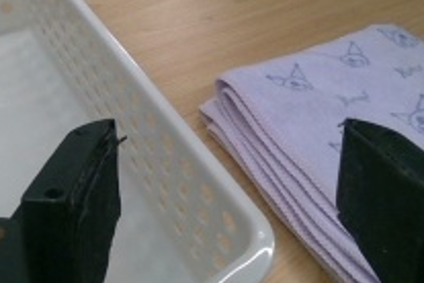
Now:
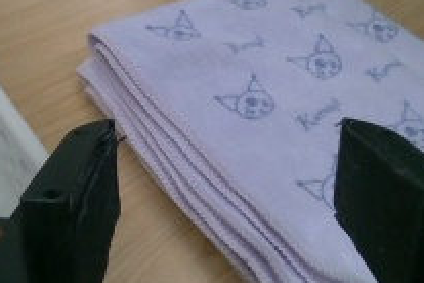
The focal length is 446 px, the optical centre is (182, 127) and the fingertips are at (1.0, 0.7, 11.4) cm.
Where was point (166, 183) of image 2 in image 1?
[289, 216]
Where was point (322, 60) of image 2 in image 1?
[423, 117]
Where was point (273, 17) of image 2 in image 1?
[377, 75]
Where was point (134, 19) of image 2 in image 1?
[255, 68]
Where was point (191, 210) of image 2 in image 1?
[314, 241]
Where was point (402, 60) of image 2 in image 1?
out of view
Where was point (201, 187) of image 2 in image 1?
[323, 222]
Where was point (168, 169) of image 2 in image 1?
[292, 203]
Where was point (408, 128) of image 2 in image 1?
out of view
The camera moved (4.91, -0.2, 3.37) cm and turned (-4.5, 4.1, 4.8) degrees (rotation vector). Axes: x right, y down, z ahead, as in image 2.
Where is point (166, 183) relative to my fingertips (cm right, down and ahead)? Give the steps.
In image 1: (289, 216)
Lens distortion: small
Corrected for the turn = (289, 216) rotated by (4.5, -4.1, -4.8) degrees = (260, 171)
Shift in x = 260 - 166 = 94 px
Pixels from centre = 260 - 182 = 78 px
Depth = (focal length * move right - pixels from centre * move ahead) / shift = (446 * 4.91 - 78 * 3.37) / 94 = (2189.86 - 262.86) / 94 = 1927 / 94 = 20.5 cm
Right of the camera = (x - centre x) * depth / focal length = (166 - 182) * 20.5 / 446 = -0.7 cm
Down from the camera = (y - centre y) * depth / focal length = (183 - 127) * 20.5 / 446 = 2.6 cm
Offset = (right, down, depth) - fingertips = (-0.7, 2.6, 20.5) - (1.0, 0.7, 11.4) = (-1.7, 1.9, 9.1) cm
Is that point where the fingertips would close? no
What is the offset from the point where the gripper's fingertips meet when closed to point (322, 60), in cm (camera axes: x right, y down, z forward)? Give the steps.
In image 1: (423, 117)
Lens distortion: small
Corrected for the turn = (423, 117) rotated by (4.5, -4.1, -4.8) degrees = (382, 65)
Shift in x = 382 - 322 = 60 px
Pixels from centre = 382 - 182 = 200 px
Depth = (focal length * move right - pixels from centre * move ahead) / shift = (446 * 4.91 - 200 * 3.37) / 60 = (2189.86 - 674) / 60 = 1515.86 / 60 = 25.3 cm
Right of the camera = (x - centre x) * depth / focal length = (322 - 182) * 25.3 / 446 = 7.9 cm
Down from the camera = (y - centre y) * depth / focal length = (60 - 127) * 25.3 / 446 = -3.8 cm
Offset = (right, down, depth) - fingertips = (7.9, -3.8, 25.3) - (1.0, 0.7, 11.4) = (6.9, -4.5, 13.9) cm
Is that point where the fingertips would close? no
